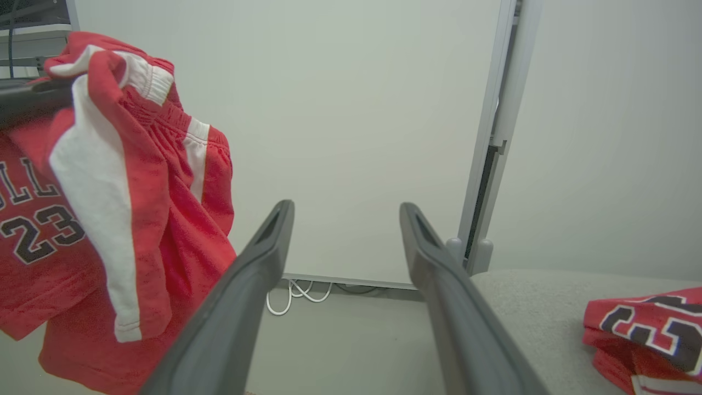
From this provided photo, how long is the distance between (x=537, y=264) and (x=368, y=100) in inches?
24.39

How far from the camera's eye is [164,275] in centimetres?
15.9

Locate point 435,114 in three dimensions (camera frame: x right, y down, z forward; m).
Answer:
(0.194, -0.182, 0.596)

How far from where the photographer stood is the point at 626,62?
508 mm

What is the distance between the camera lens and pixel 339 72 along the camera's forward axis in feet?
1.92

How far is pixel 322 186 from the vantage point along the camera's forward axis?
27.19 inches

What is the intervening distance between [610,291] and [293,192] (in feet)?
2.07

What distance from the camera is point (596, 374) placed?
0.783 ft

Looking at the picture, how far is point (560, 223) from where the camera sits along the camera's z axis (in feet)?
2.15

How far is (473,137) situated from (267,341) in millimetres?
706

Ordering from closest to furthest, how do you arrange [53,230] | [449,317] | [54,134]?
[449,317] < [54,134] < [53,230]

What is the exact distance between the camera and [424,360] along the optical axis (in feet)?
2.08

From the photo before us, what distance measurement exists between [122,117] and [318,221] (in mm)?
611

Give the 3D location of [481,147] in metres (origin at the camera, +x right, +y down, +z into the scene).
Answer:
(0.306, -0.112, 0.612)

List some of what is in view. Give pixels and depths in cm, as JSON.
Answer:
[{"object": "garment", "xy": [109, 192], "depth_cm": 13.3}]

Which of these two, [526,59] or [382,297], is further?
[382,297]

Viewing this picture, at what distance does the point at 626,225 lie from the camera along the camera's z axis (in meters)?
0.63

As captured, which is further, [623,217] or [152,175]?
[623,217]
